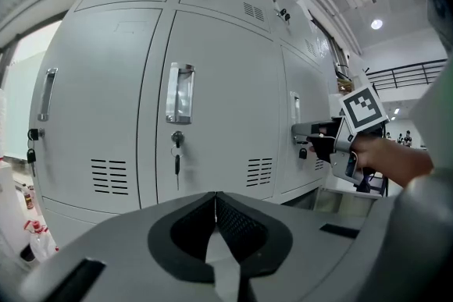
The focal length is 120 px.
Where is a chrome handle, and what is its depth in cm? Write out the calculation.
Pixel: (180, 94)
Endpoints: (167, 92), (192, 94)
Apparent size = √((192 − 167)² + (94 − 92)²) = 25 px
Real size ≈ 4.2 cm
Distance = focal length × real size / apparent size = 120 × 4.2 / 25 = 20.2 cm
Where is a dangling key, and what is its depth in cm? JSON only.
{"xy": [177, 163], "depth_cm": 15.7}
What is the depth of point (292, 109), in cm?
27.6
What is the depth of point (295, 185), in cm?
28.7
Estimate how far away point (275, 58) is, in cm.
26.1
